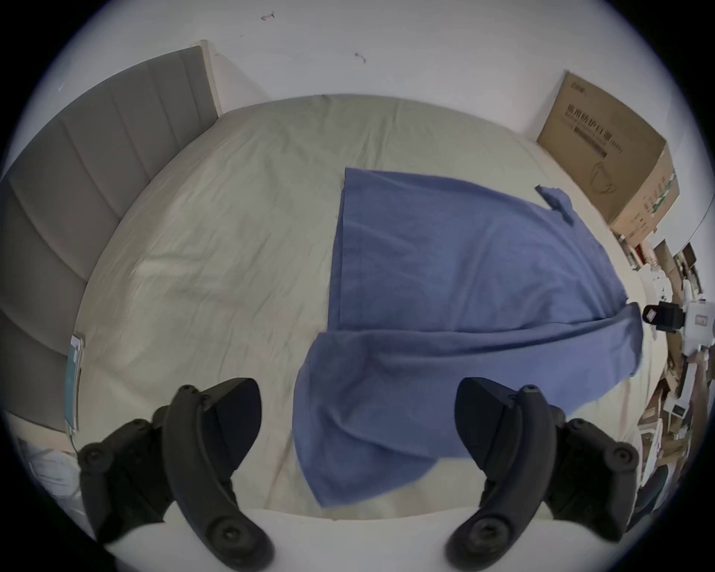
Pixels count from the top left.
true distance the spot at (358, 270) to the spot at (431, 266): 7.8cm
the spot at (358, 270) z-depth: 20.8cm
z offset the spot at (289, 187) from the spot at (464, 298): 7.0cm
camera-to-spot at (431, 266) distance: 21.6cm
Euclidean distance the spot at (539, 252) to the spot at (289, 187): 38.6cm
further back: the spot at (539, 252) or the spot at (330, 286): the spot at (539, 252)
